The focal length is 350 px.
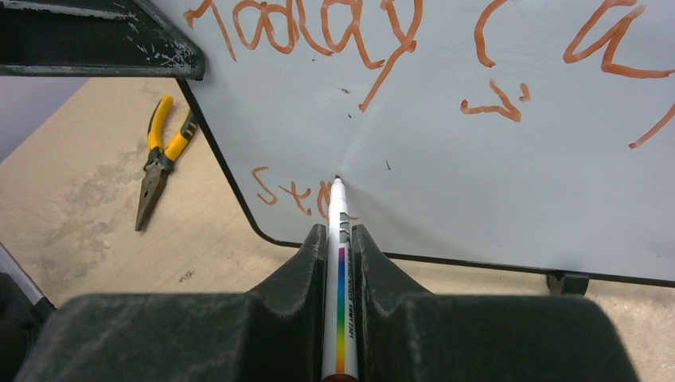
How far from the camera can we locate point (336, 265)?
0.122m

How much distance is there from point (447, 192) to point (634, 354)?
0.171 metres

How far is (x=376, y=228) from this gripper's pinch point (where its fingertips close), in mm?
87

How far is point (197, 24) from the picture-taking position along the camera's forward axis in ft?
0.505

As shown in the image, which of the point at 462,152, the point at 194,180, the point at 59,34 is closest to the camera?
the point at 59,34

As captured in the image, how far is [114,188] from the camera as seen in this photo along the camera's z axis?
36.3cm

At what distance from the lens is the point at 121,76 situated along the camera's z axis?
0.496 ft

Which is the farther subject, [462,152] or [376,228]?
[376,228]

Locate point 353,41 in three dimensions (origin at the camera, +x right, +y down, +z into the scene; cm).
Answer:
(0.4, -6.5, 14.6)

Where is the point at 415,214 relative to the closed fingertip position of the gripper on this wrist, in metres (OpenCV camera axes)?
(0.046, -0.015, 0.067)

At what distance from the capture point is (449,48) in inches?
5.50

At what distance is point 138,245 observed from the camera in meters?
0.323

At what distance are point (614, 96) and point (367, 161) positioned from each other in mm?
114

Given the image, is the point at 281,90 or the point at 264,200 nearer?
the point at 281,90

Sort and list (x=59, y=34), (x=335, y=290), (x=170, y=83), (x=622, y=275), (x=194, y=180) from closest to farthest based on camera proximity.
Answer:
(x=335, y=290)
(x=59, y=34)
(x=622, y=275)
(x=194, y=180)
(x=170, y=83)

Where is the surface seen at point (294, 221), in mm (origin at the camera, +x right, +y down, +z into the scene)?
(-35, 18, 246)

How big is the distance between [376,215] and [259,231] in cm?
9.6

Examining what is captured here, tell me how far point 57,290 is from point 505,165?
15.50 inches

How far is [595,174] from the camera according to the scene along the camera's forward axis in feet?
0.552

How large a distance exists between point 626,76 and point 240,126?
178 millimetres

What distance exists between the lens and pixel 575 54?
0.132m

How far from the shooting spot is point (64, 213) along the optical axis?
362mm

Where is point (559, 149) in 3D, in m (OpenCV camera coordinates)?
(0.102, -0.022, 0.162)

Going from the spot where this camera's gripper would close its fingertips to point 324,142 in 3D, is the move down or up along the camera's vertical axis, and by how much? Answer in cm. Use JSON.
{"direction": "up", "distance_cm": 5.6}

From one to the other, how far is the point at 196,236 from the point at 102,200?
0.131 metres

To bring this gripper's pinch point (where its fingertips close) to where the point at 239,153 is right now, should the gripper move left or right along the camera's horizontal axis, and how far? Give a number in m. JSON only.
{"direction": "left", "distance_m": 0.062}
